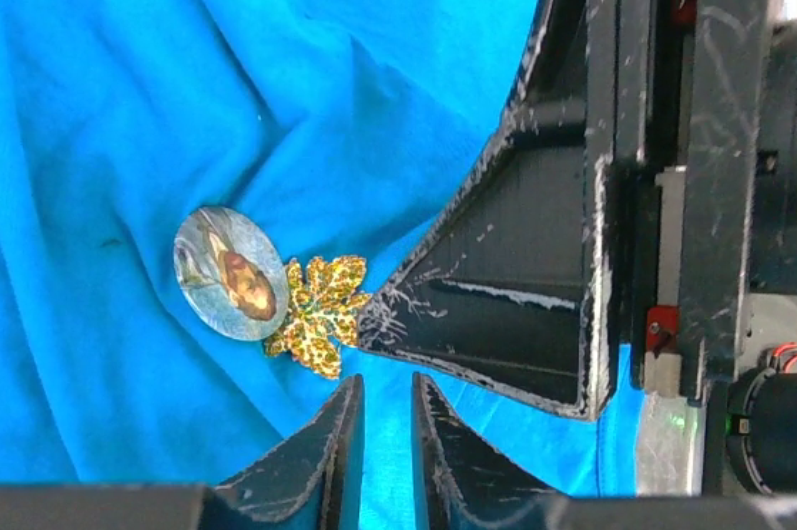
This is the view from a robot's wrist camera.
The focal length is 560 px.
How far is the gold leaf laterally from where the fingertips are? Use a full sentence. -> The lateral move that lines the hand up with the gold leaf is 0.024 m to the left.
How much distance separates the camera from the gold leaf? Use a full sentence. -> Along the camera's viewing axis, the gold leaf is 0.192 m out.
